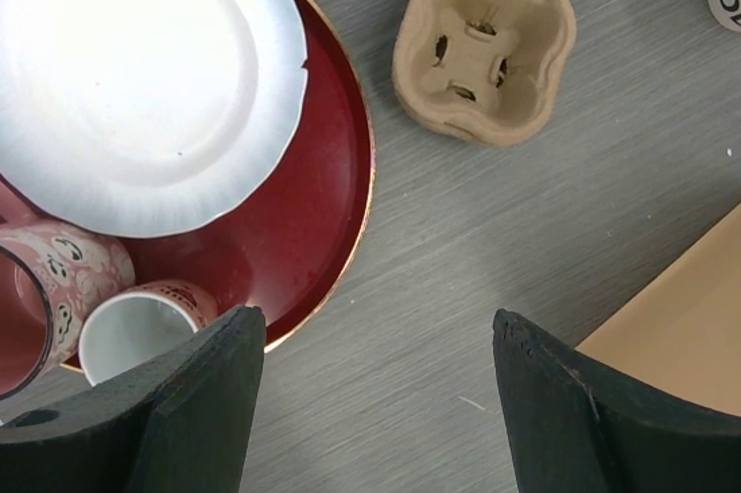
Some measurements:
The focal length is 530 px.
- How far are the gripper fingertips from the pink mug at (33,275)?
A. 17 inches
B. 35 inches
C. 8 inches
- C
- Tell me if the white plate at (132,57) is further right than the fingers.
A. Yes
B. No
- B
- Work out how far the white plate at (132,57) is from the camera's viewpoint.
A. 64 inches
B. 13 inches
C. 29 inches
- B
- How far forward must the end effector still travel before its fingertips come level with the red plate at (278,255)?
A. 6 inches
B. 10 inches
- A
